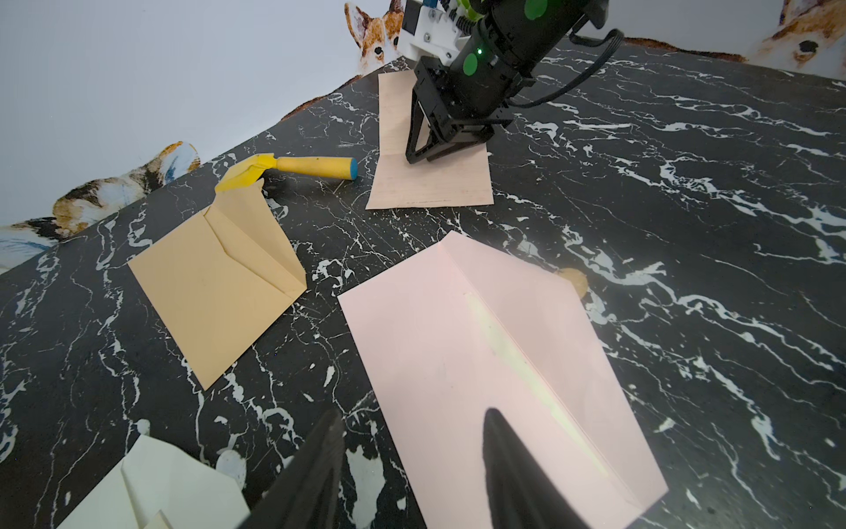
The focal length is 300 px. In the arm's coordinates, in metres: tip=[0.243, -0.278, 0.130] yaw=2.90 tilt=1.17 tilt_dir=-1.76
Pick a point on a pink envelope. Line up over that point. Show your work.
Pink envelope: at (457, 343)
Where the gripper would land: (439, 473)
Error right in the picture: about 0.019 m
Error up in the picture: about 0.079 m
Picture right, in the arm's axes = (cos(yaw), sin(yaw)) = (cos(2.90), sin(2.90)) = (-0.971, 0.239)
Picture up, in the arm's axes = (-sin(yaw), cos(yaw)) = (-0.239, -0.971)
Move = error right * picture right + error up * picture up = 0.019 * (-0.971, 0.239) + 0.079 * (-0.239, -0.971) = (-0.037, -0.072) m
Goal = tip + move = (0.243, -0.278) + (-0.037, -0.072) = (0.206, -0.350) m
Length of the move = sqrt((-0.037)^2 + (-0.072)^2) = 0.081 m
Lined up before the move (within 0.02 m)? 0.081 >= 0.02, so no
